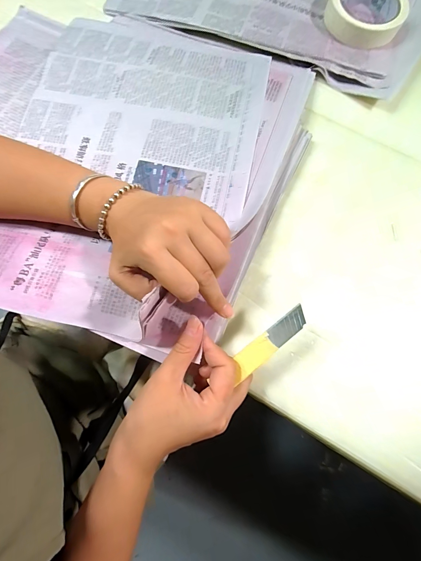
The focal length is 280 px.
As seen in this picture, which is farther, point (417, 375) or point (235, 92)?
point (235, 92)

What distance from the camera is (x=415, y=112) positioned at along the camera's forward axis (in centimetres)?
34.8

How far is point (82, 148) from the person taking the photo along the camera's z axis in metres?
0.30

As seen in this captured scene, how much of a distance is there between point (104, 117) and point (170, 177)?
11.2 cm

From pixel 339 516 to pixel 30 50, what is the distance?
130.5 centimetres

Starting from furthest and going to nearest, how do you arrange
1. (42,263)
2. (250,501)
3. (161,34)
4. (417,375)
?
1. (250,501)
2. (161,34)
3. (417,375)
4. (42,263)

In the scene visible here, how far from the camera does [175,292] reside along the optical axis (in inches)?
7.98

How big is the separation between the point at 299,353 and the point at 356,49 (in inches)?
15.58

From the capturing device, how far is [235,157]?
0.30m

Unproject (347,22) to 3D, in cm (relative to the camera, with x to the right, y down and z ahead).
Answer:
(17.8, -33.7, 35.9)

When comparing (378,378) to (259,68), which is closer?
(378,378)

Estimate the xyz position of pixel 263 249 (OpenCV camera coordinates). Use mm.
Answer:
(56, -34, 302)

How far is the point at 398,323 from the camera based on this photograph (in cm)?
29.5

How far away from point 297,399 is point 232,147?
268 millimetres

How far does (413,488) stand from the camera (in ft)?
0.85

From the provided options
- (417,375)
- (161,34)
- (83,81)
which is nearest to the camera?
(417,375)

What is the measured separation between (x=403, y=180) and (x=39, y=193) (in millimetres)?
393

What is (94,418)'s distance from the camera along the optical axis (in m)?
0.39

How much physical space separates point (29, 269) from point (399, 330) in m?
0.37

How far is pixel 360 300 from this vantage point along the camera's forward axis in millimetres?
301

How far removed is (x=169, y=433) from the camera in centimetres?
21.1

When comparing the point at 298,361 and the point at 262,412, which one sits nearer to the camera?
the point at 298,361

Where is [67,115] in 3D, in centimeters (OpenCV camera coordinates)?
(-16.6, -19.2, 31.2)
